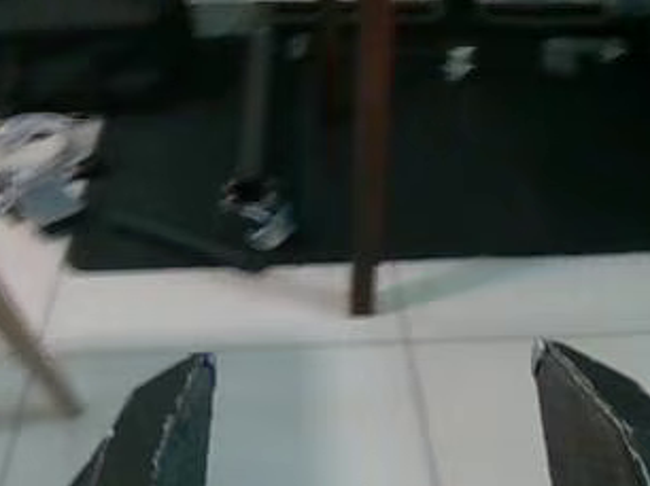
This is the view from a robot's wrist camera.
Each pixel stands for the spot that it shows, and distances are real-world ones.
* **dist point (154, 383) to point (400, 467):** 93 centimetres.
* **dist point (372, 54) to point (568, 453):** 90 centimetres.
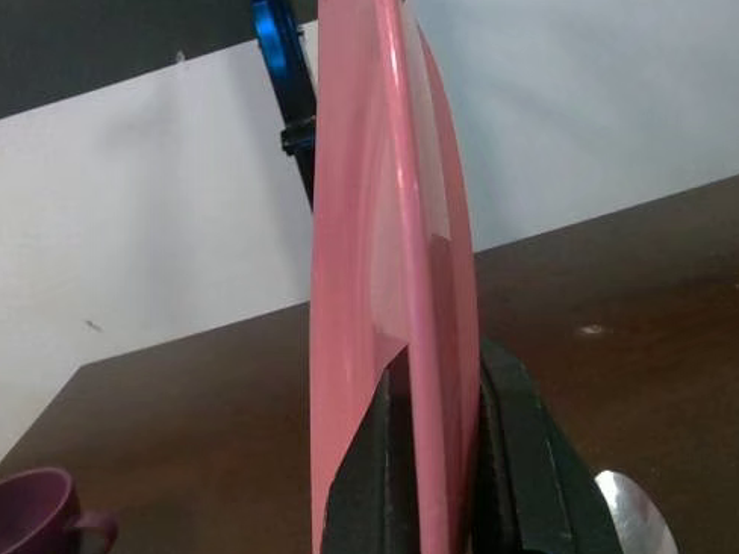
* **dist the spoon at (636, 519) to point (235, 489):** 26 centimetres.
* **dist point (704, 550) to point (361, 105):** 25 centimetres.
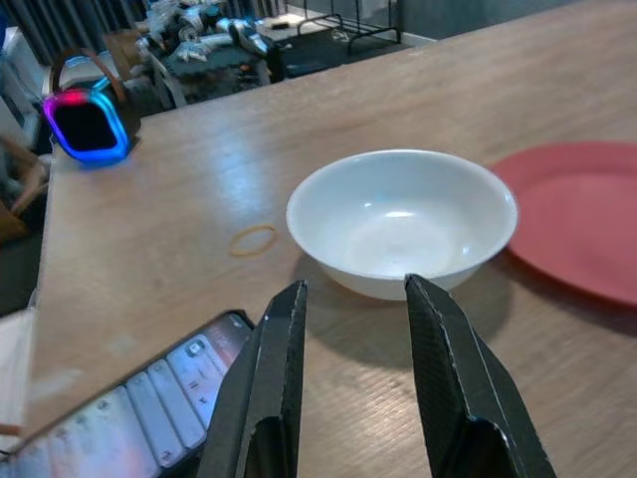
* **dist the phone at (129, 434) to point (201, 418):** 3 centimetres.
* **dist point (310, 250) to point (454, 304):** 15 centimetres.
